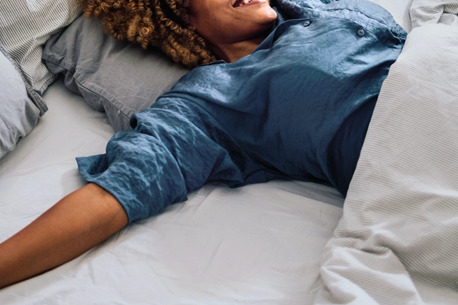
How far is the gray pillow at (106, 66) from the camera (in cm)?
131.7
